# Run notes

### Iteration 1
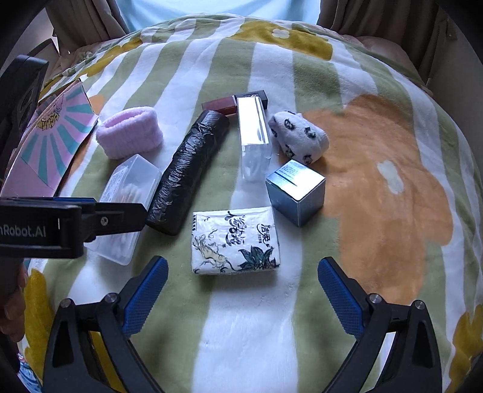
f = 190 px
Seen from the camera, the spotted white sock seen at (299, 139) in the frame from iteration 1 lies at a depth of 17 centimetres.

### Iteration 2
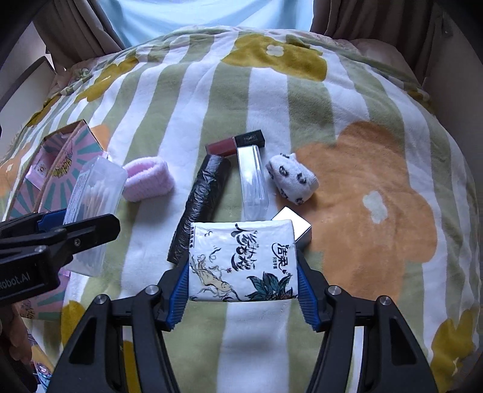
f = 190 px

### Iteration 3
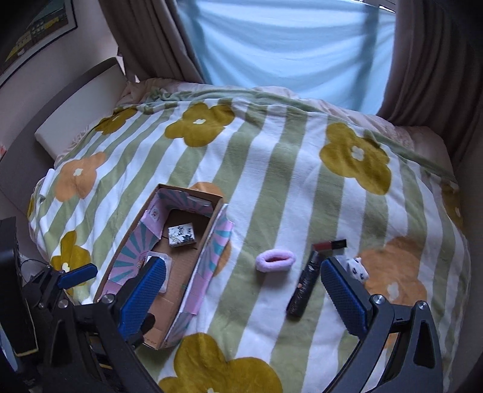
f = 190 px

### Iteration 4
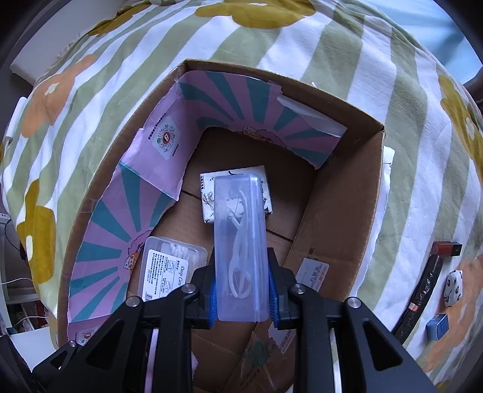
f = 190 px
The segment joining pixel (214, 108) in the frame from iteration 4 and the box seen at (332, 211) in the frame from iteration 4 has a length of 14 centimetres.
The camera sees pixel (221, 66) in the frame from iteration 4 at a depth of 11 centimetres.
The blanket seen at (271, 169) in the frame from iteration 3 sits 49 centimetres from the camera.
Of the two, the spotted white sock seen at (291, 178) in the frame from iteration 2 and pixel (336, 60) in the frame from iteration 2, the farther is pixel (336, 60) in the frame from iteration 2.
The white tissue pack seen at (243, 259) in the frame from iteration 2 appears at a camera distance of 10 centimetres.
